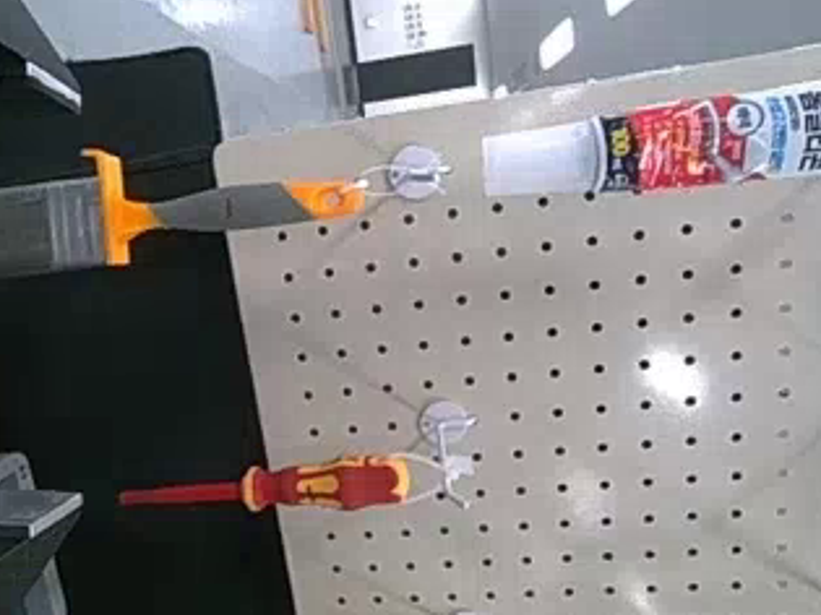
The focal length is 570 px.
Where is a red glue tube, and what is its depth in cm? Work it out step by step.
Location: (806, 128)
Edges: (688, 100), (695, 186)
Size in the image = √((695 - 688)² + (186 - 100)²) = 86 px
Actual size ≈ 3.9 cm
Depth = focal length · actual size / size in the image = 570 · 3.9 / 86 = 25.8 cm
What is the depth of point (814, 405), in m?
0.369
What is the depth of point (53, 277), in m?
0.437
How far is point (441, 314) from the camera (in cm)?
38.7
